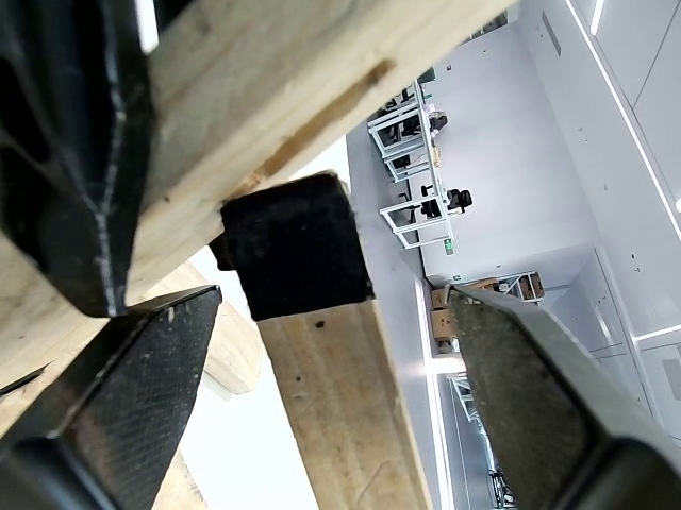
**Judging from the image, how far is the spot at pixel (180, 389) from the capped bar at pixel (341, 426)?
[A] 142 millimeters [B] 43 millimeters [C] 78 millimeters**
B

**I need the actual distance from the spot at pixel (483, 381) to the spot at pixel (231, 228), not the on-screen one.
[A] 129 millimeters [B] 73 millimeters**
B

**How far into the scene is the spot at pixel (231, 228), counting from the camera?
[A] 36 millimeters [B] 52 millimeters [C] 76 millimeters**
C

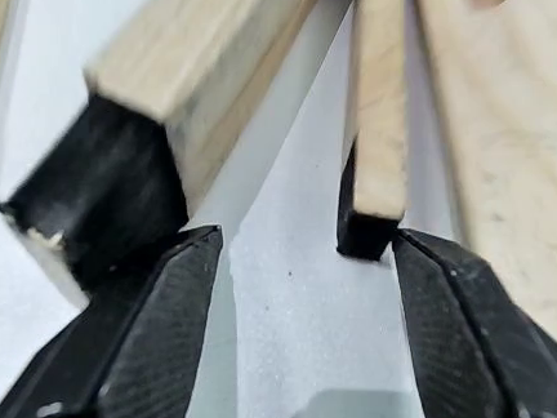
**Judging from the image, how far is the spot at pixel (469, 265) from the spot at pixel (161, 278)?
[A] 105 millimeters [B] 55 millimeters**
B

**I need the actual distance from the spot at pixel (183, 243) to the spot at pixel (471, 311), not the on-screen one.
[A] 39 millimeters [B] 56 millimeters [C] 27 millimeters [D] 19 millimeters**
B

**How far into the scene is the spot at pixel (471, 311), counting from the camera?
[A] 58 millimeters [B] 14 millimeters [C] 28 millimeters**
A

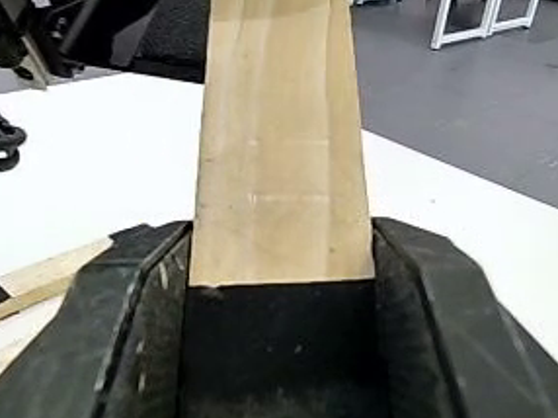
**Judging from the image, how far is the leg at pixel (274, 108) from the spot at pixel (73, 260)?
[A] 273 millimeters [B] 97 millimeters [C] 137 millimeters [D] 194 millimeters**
A

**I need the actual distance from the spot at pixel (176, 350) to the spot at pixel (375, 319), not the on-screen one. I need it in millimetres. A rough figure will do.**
30 millimeters

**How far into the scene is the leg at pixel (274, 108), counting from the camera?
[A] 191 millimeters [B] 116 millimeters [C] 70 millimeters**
B

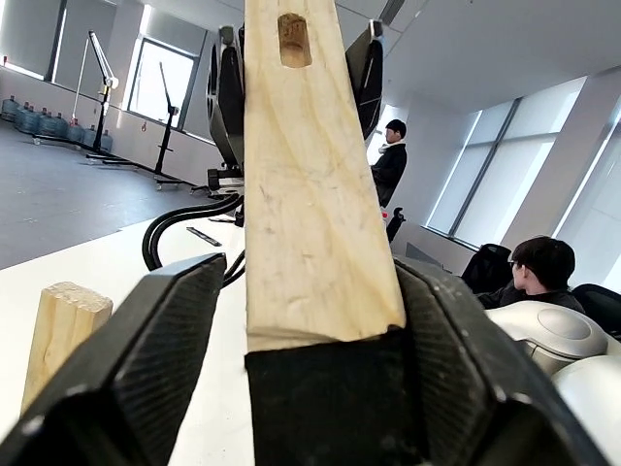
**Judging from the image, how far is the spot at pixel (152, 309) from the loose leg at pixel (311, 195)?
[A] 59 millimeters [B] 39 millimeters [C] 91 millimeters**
A

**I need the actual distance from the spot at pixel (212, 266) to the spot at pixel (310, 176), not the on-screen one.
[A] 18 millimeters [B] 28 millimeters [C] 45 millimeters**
C

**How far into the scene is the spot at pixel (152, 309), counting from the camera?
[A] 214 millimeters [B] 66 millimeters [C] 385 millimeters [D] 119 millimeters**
B

